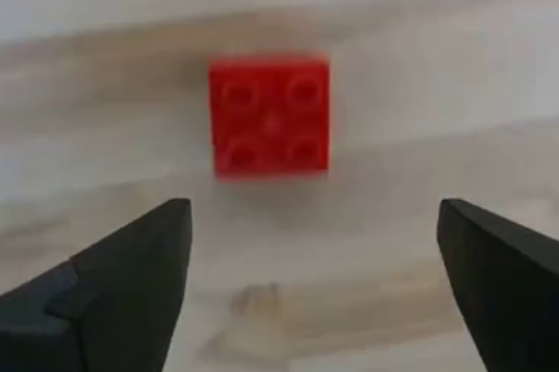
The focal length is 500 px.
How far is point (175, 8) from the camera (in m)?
0.139
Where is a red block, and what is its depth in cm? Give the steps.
Location: (268, 118)
Opposite edges: (210, 116), (329, 116)
Size in the image = 329 - 210 = 119 px
Actual size: about 3.3 cm
Distance = focal length * actual size / size in the image = 500 * 3.3 / 119 = 13.9 cm
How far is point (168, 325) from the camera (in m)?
0.090
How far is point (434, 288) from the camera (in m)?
0.179
